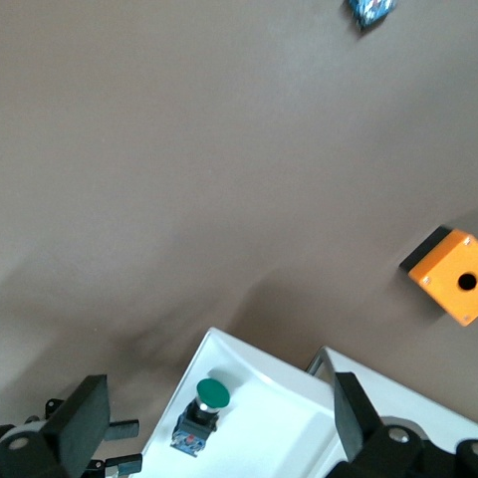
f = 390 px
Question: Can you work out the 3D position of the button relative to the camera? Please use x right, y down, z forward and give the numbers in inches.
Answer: -1.6, 6.5, 15.4

